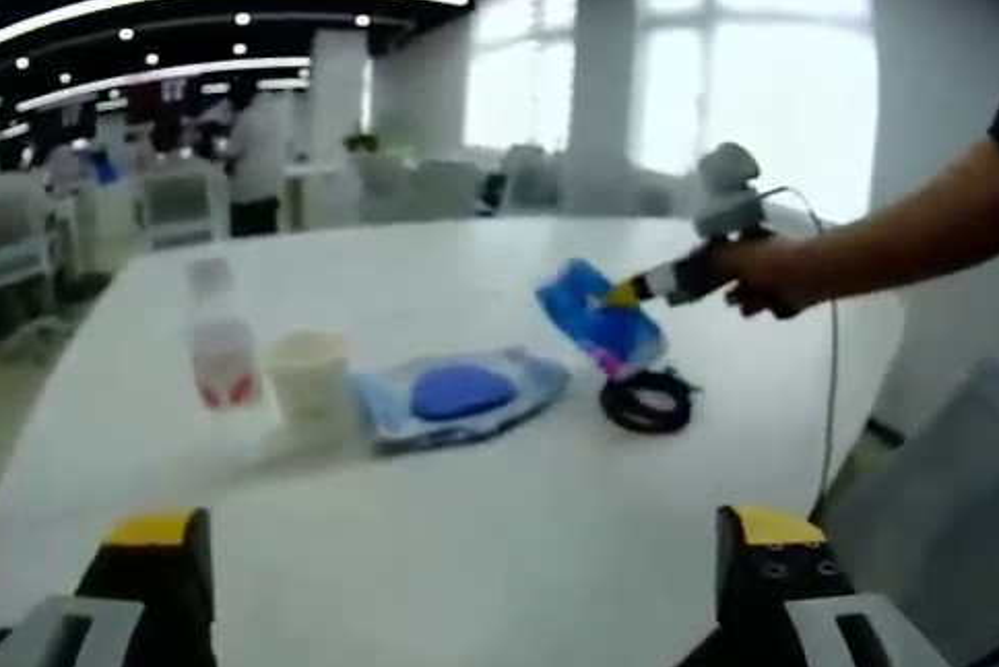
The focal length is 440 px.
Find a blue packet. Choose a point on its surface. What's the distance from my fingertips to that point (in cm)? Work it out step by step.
Where the fingertips would meet: pixel (451, 497), depth ≈ 12.4 cm
Blue packet: pixel (622, 339), depth ≈ 42.3 cm
Forward = object depth - fingertip depth = 42.3 - 12.4 = 29.9 cm
Right of the fingertips ≈ 16.6 cm
Down from the fingertips ≈ -3.9 cm
Total distance = sqrt(forward^2 + right^2 + down^2) = sqrt(29.9^2 + 16.6^2 + (-3.9)^2) = 34.4 cm
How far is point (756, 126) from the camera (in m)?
1.940
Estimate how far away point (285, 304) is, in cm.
65.5
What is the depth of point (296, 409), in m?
0.344
